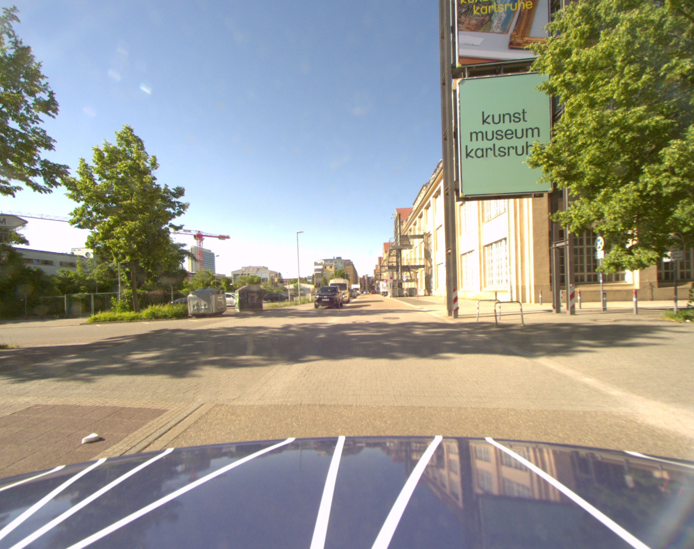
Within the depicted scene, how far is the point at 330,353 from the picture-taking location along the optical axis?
7.09 meters

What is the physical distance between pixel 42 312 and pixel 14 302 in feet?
8.35

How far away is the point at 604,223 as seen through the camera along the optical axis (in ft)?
28.5

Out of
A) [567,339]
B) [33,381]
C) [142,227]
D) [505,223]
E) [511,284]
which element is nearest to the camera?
[33,381]

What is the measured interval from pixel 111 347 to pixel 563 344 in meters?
12.5

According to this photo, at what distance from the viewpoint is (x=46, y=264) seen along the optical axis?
2010 inches

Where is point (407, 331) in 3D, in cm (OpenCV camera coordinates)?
(222, 211, 1047)

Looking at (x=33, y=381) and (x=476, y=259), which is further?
(x=476, y=259)

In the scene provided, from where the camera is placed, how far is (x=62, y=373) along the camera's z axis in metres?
5.46

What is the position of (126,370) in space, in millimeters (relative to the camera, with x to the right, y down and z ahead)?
(-4536, 1982, 5683)

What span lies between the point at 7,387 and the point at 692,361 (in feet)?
41.4

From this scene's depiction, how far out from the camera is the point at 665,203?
7.98m

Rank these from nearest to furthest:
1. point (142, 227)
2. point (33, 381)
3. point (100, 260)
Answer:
1. point (33, 381)
2. point (142, 227)
3. point (100, 260)

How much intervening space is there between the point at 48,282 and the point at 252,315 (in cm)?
2706

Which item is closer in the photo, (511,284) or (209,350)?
(209,350)

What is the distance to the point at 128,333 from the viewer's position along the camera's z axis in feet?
35.8

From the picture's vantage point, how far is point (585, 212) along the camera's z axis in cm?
907

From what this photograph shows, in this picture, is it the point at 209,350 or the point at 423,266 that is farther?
the point at 423,266

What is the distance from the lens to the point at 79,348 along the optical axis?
8.21 meters

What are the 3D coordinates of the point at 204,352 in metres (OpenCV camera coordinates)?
(-3.69, 2.03, 7.23)

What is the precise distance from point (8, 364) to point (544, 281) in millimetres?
23197

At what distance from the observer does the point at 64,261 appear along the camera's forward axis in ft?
178

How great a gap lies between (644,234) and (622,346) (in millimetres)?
3165
